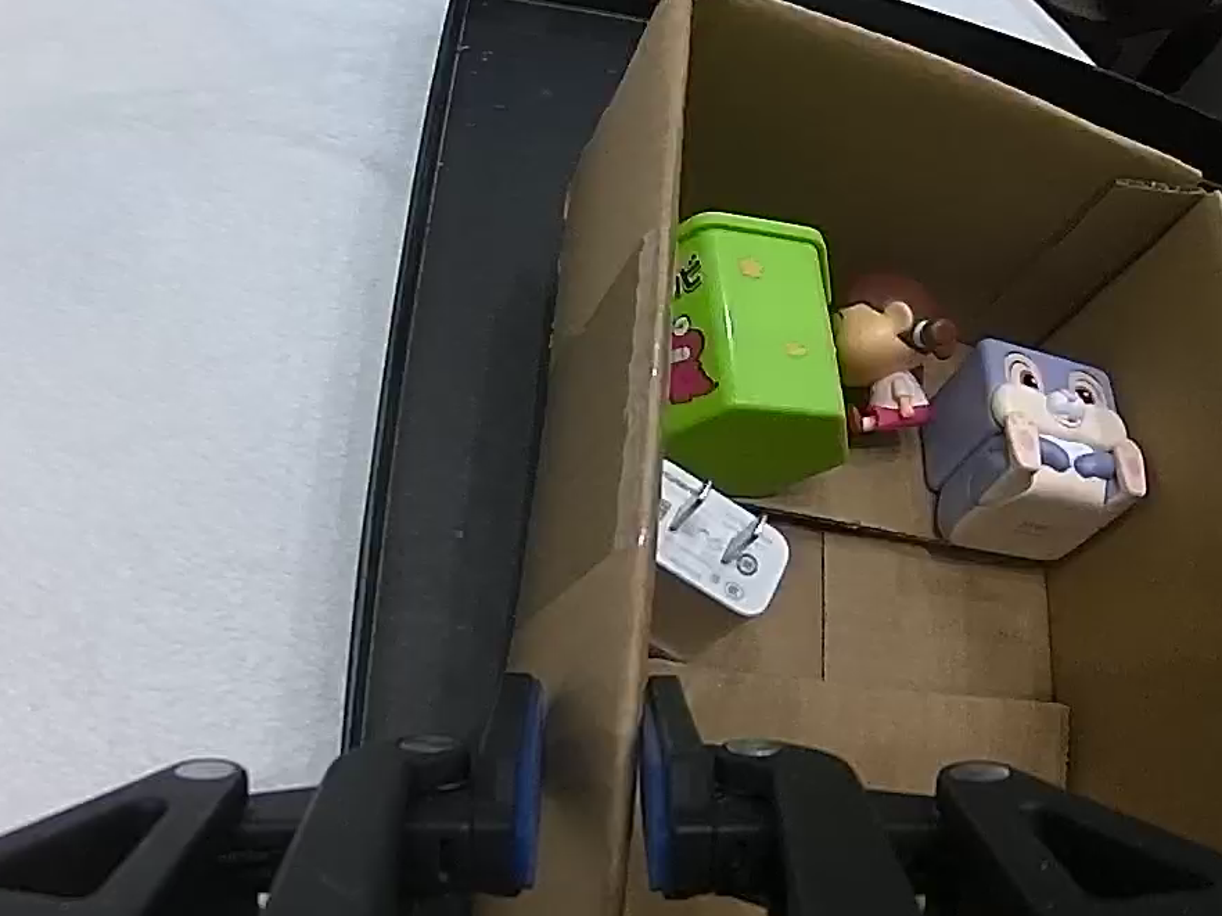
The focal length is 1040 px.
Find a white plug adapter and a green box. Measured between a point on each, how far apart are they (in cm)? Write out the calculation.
White plug adapter: pixel (723, 563), depth ~ 20.2 cm
Green box: pixel (757, 359), depth ~ 21.7 cm
Gap across the image ~ 4.2 cm
Depth gap = 21.7 - 20.2 = 1.5 cm
Distance = sqrt(gap across the image**2 + depth gap**2) = sqrt(4.2**2 + 1.5**2) = 4.5 cm
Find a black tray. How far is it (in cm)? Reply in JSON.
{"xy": [453, 359], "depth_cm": 26.6}
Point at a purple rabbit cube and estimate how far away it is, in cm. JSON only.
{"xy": [1020, 442], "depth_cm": 23.2}
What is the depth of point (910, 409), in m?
0.256
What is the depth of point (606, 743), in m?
0.139
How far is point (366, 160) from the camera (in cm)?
29.0
